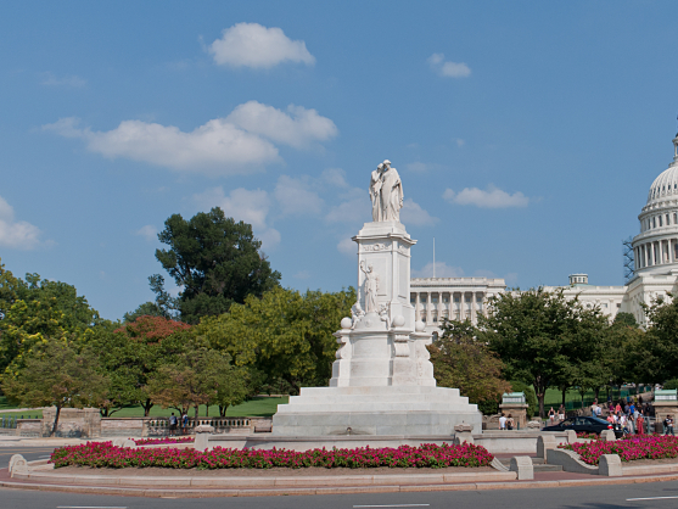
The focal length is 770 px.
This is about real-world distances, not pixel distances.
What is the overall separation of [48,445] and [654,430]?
31733 mm

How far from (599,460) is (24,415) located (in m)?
67.0

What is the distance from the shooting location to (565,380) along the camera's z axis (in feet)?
175

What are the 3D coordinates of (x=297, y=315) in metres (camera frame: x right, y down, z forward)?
(-2.82, 4.39, 55.86)

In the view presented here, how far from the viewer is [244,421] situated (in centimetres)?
4353

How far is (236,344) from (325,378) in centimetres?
687

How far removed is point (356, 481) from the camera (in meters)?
17.8

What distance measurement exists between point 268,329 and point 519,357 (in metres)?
18.1

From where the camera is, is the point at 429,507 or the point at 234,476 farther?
the point at 234,476

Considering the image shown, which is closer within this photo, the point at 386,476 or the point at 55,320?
the point at 386,476

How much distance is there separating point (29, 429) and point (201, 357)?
10.4 m

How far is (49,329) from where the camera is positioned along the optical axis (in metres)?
75.0

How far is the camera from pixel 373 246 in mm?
28699

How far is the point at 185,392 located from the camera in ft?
144

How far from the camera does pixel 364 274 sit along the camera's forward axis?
28.6 m

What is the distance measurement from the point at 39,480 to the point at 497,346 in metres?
39.4

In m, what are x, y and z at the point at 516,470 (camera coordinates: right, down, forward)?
(4.25, 5.17, 18.13)

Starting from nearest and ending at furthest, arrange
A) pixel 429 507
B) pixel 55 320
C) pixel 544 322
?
pixel 429 507
pixel 544 322
pixel 55 320

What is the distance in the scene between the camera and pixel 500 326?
2180 inches

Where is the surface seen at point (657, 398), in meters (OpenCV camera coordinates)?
(19.38, 8.83, 45.06)

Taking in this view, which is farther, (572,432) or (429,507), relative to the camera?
(572,432)

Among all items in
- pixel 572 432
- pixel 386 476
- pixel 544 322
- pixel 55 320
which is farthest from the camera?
pixel 55 320

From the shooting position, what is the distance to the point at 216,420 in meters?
44.0
